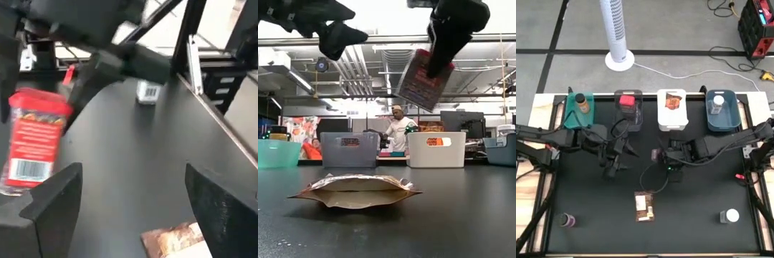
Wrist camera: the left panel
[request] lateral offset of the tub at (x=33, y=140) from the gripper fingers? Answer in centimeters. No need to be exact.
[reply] 7 cm to the left.
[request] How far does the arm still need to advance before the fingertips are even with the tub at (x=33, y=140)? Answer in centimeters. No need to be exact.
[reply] 6 cm.
